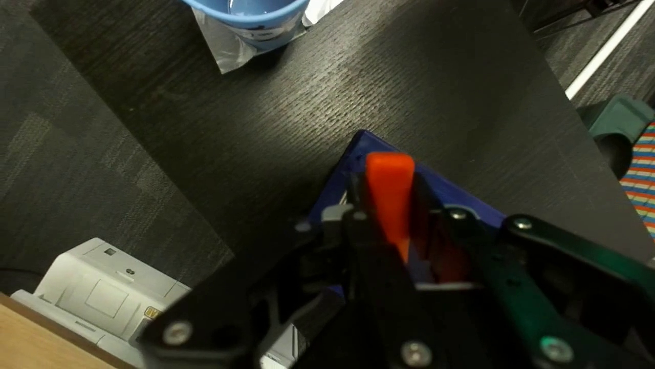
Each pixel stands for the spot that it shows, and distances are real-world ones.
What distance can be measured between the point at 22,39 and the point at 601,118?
1.86m

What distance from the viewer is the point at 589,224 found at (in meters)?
0.35

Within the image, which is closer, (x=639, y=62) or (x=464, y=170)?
(x=464, y=170)

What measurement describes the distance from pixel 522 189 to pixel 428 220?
24.7 cm

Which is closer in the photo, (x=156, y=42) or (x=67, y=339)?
(x=156, y=42)

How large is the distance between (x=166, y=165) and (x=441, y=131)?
24.0cm

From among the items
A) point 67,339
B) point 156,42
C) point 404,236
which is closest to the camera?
point 404,236

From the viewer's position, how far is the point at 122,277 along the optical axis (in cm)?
118.9

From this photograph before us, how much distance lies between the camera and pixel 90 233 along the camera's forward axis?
128.8 centimetres

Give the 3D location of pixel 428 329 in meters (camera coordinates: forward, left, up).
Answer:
(0.075, -0.020, -0.030)

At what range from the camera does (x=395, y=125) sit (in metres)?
0.33

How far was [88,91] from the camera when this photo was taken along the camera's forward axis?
4.046ft

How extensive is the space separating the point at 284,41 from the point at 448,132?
6.28 inches

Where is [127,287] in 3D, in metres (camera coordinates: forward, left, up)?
(1.151, 0.626, -0.331)

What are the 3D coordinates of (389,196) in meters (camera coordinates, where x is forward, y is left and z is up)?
(0.161, -0.025, -0.007)

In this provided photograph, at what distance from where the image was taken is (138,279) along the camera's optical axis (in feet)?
4.04

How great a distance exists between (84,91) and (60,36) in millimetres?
1122

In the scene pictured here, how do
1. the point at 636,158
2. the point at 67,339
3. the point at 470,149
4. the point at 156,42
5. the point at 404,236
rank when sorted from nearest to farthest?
the point at 404,236, the point at 156,42, the point at 470,149, the point at 67,339, the point at 636,158

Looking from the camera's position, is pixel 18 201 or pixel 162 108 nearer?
pixel 162 108

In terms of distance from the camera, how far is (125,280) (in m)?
1.18

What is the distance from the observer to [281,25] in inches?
8.63

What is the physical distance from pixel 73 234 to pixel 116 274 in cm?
25.7

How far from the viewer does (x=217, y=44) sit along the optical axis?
307 millimetres
